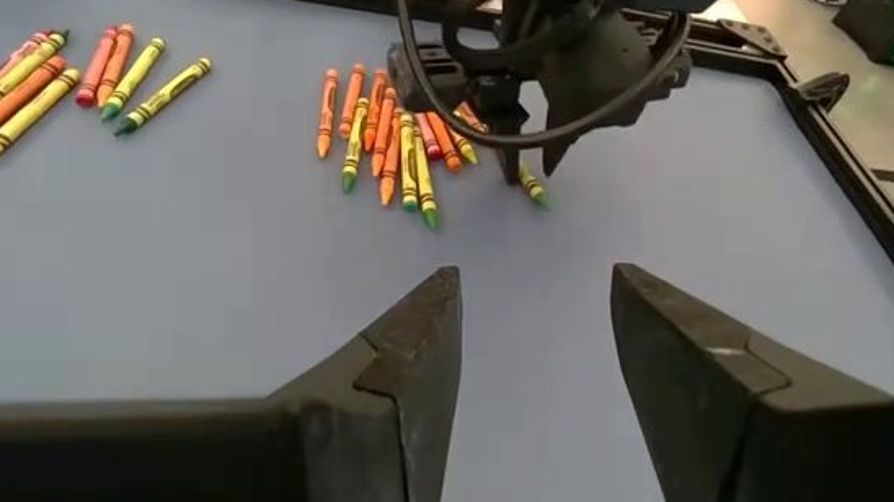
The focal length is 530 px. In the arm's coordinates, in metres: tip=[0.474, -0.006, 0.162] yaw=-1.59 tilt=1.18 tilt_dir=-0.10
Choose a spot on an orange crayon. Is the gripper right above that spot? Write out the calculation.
Orange crayon: at (353, 93)
Going straight down, the gripper lands: below the picture
Offset right in the picture ≈ -0.081 m
Offset up in the picture ≈ 0.271 m
Picture right, in the arm's axes = (cos(yaw), sin(yaw)) = (cos(-1.59), sin(-1.59)) = (-0.019, -1.000)
Picture up, in the arm's axes = (-sin(yaw), cos(yaw)) = (1.000, -0.019)
Move = offset right × picture right + offset up × picture up = -0.081 × (-0.019, -1.000) + 0.271 × (1.000, -0.019) = (0.273, 0.076) m
Target = tip + move = (0.474, -0.006) + (0.273, 0.076) = (0.747, 0.070) m
Distance to move = √(0.273² + 0.076²) = 0.283 m
Lined up (within 0.02 m)? 0.283 ≥ 0.02, so no
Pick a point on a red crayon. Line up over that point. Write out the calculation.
Red crayon: at (38, 36)
Going straight down, the gripper lands: below the picture
Offset right in the picture ≈ -0.294 m
Offset up in the picture ≈ 0.270 m
Picture right, in the arm's axes = (cos(yaw), sin(yaw)) = (cos(-1.59), sin(-1.59)) = (-0.019, -1.000)
Picture up, in the arm's axes = (-sin(yaw), cos(yaw)) = (1.000, -0.019)
Move = offset right × picture right + offset up × picture up = -0.294 × (-0.019, -1.000) + 0.270 × (1.000, -0.019) = (0.276, 0.289) m
Target = tip + move = (0.474, -0.006) + (0.276, 0.289) = (0.750, 0.283) m
Distance to move = √(0.276² + 0.289²) = 0.400 m
Lined up already (within 0.02 m)? 0.400 ≥ 0.02, so no
